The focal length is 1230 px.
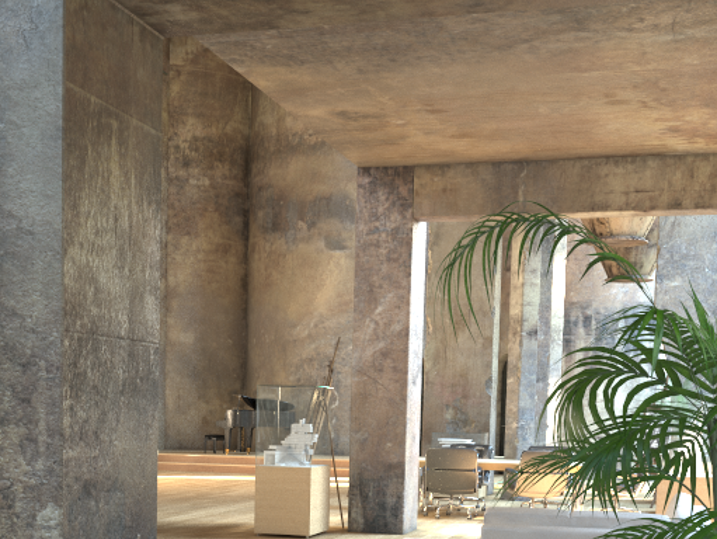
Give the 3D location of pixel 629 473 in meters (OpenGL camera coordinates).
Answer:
(0.68, -0.51, -3.09)

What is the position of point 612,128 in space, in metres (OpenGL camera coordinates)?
(2.24, 1.21, -11.60)

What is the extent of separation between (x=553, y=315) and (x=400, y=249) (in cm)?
1079

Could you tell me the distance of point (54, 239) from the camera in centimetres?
573

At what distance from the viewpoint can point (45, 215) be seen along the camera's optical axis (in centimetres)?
576

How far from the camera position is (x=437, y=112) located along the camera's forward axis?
11.1m

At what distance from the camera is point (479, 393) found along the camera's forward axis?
1984 centimetres

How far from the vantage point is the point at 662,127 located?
11532 mm

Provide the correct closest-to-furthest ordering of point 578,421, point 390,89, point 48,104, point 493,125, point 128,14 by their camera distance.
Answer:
point 578,421 < point 48,104 < point 128,14 < point 390,89 < point 493,125

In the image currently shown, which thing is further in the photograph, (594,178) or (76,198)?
(594,178)

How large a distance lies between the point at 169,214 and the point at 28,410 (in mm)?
23375

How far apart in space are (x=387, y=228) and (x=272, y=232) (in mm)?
15173

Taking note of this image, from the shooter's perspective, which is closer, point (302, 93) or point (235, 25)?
point (235, 25)

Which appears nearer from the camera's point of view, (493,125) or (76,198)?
(76,198)

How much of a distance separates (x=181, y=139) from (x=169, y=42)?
83.9 inches

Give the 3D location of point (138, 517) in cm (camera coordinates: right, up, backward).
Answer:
(-117, -129, -640)

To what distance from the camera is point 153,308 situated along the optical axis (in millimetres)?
6688

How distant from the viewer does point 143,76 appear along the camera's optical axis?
667cm

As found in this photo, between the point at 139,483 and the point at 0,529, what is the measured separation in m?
0.95

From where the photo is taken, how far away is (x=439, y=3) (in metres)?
6.37

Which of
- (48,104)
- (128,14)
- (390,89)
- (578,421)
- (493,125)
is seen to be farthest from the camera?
(493,125)

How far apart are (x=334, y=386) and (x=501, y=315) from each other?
154 inches

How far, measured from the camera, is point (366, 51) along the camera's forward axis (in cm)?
930
